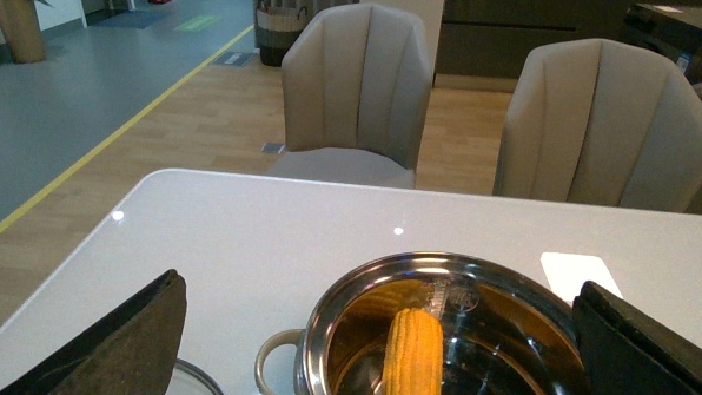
How far ahead of the fingertips is the corn at 412,368, measured along the gripper's pointing direction? -> 0.176 m.
Sideways, where's the corn at 412,368 compared to the fingertips? -> 0.054 m to the right.
